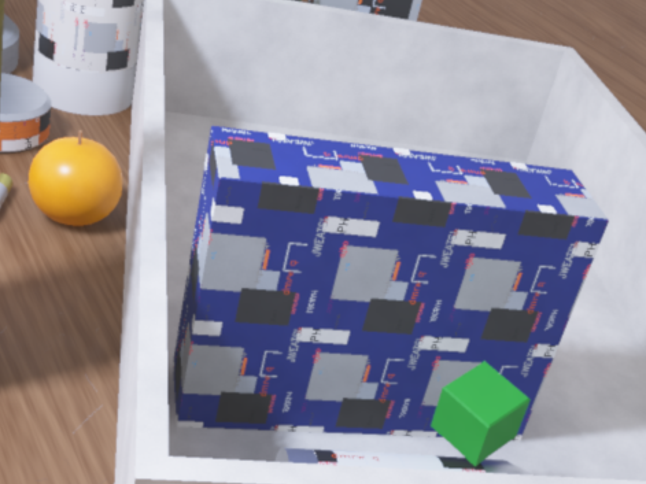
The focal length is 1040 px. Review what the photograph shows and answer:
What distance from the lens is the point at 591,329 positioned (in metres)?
0.788

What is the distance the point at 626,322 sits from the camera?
80.8 centimetres

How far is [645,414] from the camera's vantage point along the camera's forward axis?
0.708 meters

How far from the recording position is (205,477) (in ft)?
1.345

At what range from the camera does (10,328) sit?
65.5 cm

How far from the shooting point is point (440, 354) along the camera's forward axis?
23.83 inches

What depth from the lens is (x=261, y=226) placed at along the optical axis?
53.9 cm

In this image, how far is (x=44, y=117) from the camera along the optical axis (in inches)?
33.34

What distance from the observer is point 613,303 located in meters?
0.829

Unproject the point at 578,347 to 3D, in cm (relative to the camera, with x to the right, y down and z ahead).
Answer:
(18.9, 7.8, 76.3)
